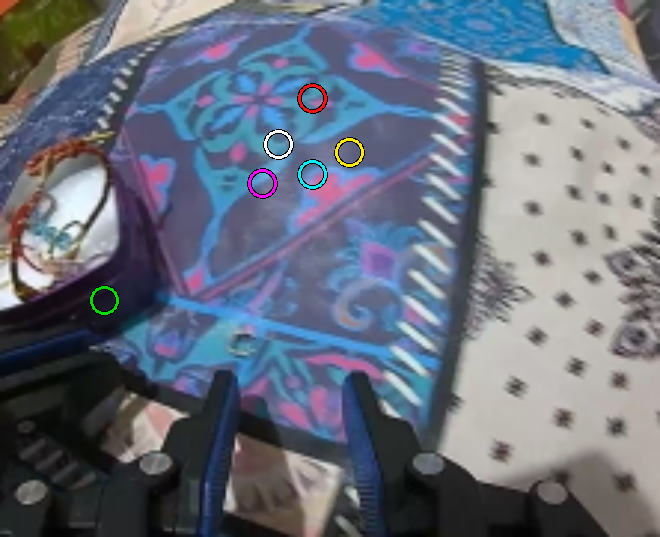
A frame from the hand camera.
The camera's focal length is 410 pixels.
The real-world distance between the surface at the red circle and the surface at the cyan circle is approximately 4.5 cm.
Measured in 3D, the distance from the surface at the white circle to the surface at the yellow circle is 3.3 cm.
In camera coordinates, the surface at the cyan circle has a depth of 17.1 cm.
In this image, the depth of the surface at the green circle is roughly 14.5 cm.
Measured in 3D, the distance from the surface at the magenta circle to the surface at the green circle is 8.3 cm.
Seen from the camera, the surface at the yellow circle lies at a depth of 17.1 cm.
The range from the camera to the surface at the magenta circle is 17.5 cm.
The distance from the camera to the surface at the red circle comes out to 18.7 cm.
